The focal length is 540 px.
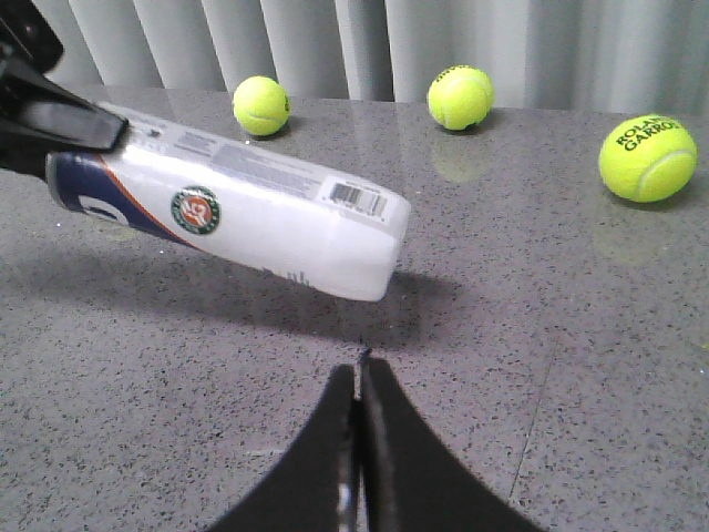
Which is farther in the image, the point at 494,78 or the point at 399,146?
the point at 494,78

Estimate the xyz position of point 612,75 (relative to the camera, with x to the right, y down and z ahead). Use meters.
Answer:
(0.286, -0.194, 0.603)

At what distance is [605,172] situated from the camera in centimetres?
44.3

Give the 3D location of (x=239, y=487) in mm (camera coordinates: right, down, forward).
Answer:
(-60, 126, 297)

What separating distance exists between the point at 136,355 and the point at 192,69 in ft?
1.947

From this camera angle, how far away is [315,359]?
36.2cm

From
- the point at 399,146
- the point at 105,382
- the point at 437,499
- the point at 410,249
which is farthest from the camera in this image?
the point at 399,146

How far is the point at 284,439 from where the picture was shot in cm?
31.7

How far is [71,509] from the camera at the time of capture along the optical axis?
0.301 m

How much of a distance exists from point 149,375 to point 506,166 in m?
0.366

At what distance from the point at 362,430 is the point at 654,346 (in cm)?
30.6

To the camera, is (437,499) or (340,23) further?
(340,23)

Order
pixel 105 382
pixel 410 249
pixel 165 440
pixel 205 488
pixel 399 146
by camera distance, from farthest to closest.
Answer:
pixel 399 146 > pixel 410 249 > pixel 105 382 > pixel 165 440 > pixel 205 488

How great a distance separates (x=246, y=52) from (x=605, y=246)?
1.897 ft

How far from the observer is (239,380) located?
357 millimetres

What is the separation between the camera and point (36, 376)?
1.271 feet

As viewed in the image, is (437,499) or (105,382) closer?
(437,499)

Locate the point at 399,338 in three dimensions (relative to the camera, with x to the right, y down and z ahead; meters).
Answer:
(0.033, 0.057, 0.367)

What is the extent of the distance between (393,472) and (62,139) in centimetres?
30.2

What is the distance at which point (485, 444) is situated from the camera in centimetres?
29.7

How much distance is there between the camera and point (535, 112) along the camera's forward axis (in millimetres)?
611

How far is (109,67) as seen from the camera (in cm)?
93.2

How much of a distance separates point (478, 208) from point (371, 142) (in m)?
0.183
